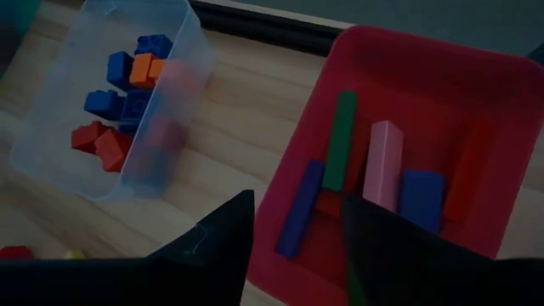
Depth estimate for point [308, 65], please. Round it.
About 26 cm.
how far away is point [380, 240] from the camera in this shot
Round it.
7 cm.
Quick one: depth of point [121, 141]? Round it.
Its depth is about 23 cm.
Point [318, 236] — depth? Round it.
Estimated at 22 cm.
